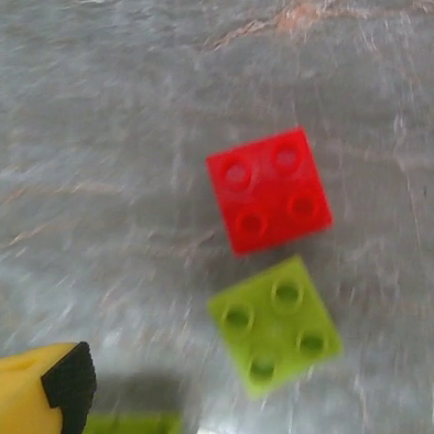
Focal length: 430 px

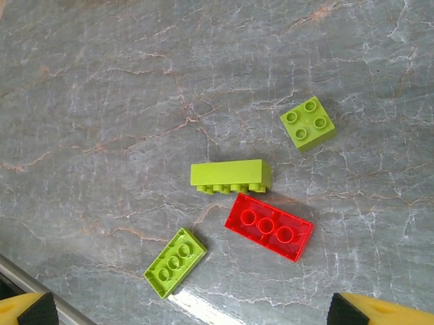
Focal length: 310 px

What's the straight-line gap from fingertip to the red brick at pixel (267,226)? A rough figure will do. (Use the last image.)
Approx. 17 centimeters.
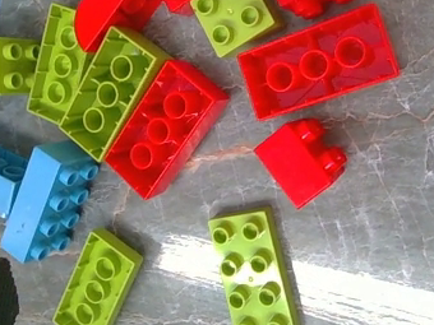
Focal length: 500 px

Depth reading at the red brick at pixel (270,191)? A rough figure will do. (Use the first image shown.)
Approx. 13 centimeters.
